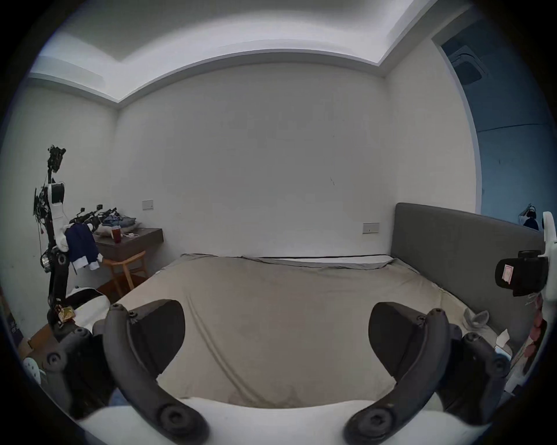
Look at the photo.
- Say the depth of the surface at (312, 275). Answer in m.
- 1.075 m.
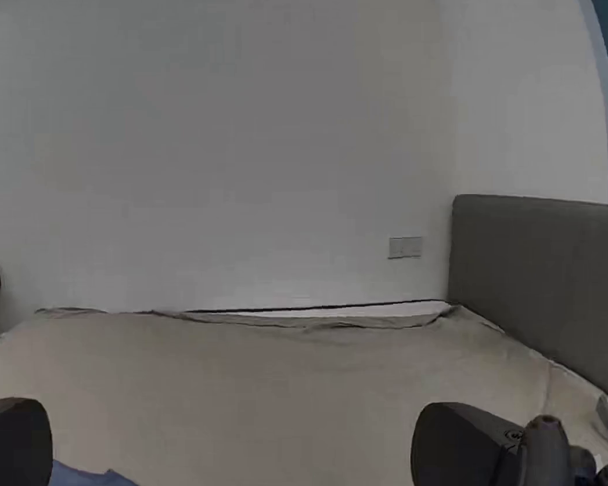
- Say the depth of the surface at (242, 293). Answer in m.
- 1.402 m.
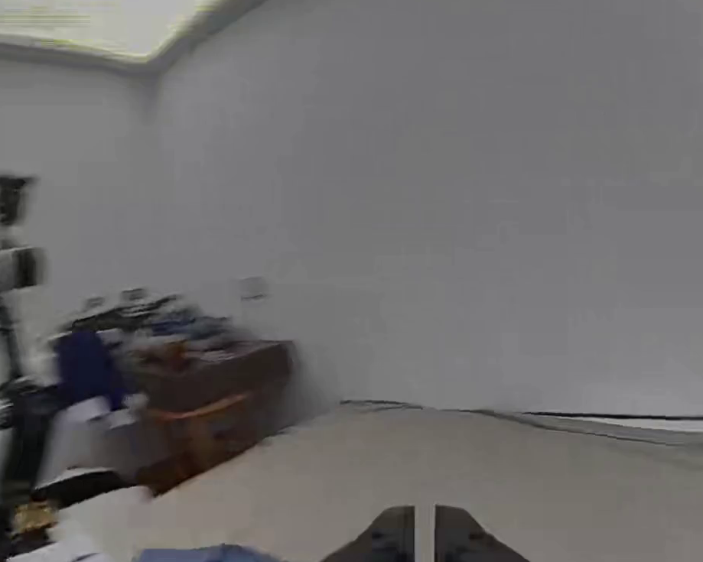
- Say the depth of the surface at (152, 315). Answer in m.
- 1.504 m.
